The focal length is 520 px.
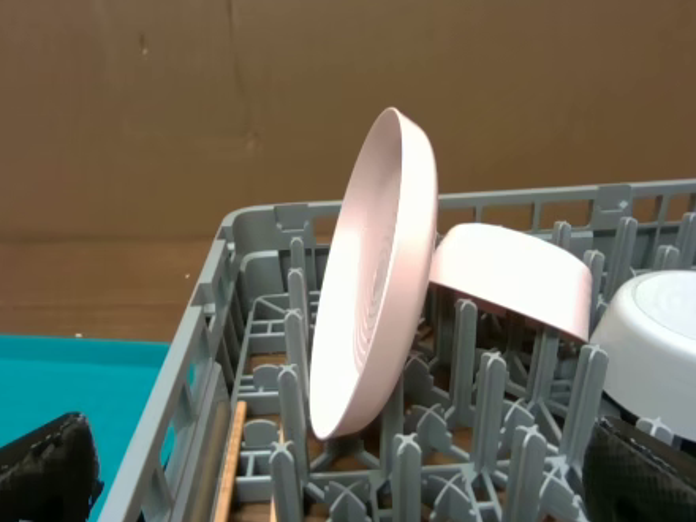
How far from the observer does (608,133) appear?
548 millimetres

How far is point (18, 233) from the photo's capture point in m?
0.642

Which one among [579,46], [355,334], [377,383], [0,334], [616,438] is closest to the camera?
[616,438]

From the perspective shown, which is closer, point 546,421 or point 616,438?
point 616,438

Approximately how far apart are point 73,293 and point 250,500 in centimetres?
34.6

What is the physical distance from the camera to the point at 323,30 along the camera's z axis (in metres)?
0.512

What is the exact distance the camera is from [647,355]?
0.276 metres

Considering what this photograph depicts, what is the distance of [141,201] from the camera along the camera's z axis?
61.1 cm

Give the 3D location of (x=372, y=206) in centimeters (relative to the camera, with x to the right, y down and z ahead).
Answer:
(1.6, -3.6, 34.3)

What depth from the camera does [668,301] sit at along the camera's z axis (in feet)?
0.966

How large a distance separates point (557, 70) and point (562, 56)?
14 millimetres

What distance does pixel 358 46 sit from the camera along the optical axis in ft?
1.699

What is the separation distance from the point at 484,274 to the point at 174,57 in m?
0.411

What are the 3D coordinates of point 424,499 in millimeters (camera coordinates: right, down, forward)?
(42, 129, 281)

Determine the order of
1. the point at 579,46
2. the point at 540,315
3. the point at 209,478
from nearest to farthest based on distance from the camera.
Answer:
the point at 209,478 < the point at 540,315 < the point at 579,46

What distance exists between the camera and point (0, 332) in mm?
464

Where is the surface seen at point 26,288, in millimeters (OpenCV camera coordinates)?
(-345, 30, 539)

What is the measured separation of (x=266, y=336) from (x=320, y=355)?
89 mm

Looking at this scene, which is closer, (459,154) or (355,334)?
(355,334)

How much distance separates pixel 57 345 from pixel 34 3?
358mm

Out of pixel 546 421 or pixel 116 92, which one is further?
pixel 116 92

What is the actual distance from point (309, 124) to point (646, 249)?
0.352 metres

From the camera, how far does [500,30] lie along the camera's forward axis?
19.92 inches
